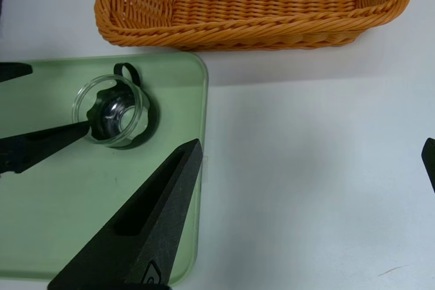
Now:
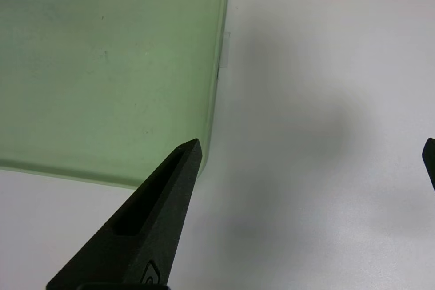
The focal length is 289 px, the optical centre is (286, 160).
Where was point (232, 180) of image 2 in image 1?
[217, 269]
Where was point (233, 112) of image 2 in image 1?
[215, 215]
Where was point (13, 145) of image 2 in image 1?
[41, 258]
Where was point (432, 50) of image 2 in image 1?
[357, 154]
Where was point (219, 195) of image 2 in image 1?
[208, 283]
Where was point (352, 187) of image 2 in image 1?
[311, 266]
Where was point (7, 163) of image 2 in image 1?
[35, 274]
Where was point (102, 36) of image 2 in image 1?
[113, 166]
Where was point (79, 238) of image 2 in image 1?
out of view
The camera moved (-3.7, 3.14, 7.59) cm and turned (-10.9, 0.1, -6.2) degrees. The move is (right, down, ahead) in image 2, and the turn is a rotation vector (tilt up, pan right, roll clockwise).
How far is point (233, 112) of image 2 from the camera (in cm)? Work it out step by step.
Same point in image 1: (215, 215)
Lens distortion: small
Without the rotation = (215, 215) rotated by (10.9, -0.1, 6.2) degrees = (213, 152)
Shift in y = 152 - 112 = 40 px
Pixels from centre = 152 - 160 = -8 px
Depth = (focal length * move down - pixels from centre * move ahead) / shift = (289 * 3.14 - (-8) * 7.59) / 40 = (907.46 - (-60.72)) / 40 = 968.18 / 40 = 24.2 cm
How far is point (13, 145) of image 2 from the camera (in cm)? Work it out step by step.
Same point in image 1: (41, 258)
Lens distortion: small
Without the rotation = (41, 258) rotated by (10.9, -0.1, 6.2) degrees = (43, 174)
Shift in x = 43 - 13 = 30 px
Pixels from centre = 43 - 286 = -243 px
Depth = (focal length * move right - pixels from centre * move ahead) / shift = (289 * (-3.7) - (-243) * 7.59) / 30 = (-1069.3 - (-1844.37)) / 30 = 775.07 / 30 = 25.8 cm
